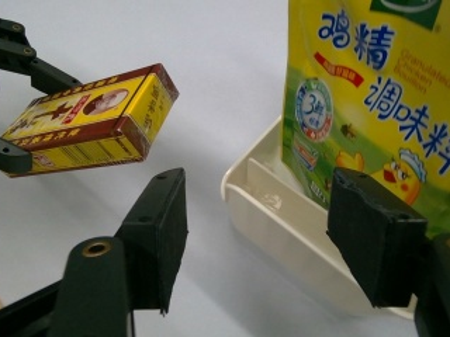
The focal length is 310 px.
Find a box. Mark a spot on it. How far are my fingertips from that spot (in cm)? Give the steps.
Where the fingertips would meet: pixel (255, 186), depth ≈ 11.2 cm
Box: pixel (87, 127), depth ≈ 16.4 cm
Forward = object depth − fingertip depth = 16.4 − 11.2 = 5.2 cm
Right of the fingertips ≈ -8.6 cm
Down from the fingertips ≈ -2.9 cm
Straight-line distance = √(forward² + right² + down²) = √(5.2² + (-8.6)² + (-2.9)²) = 10.5 cm
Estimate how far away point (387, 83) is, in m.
0.150
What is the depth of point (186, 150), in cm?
29.9
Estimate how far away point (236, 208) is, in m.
0.197
